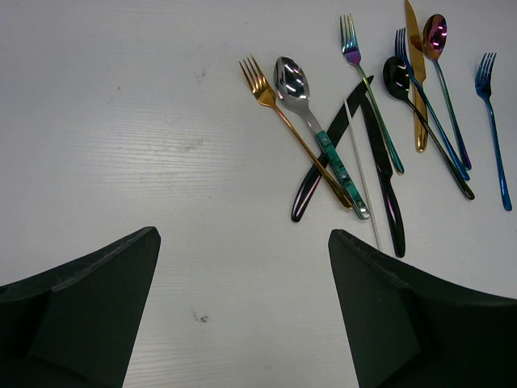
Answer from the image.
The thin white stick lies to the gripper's right.
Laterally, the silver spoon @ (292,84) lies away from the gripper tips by 0.046 meters to the right.
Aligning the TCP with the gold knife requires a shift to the right.
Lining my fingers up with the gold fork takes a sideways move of 0.011 meters to the right.
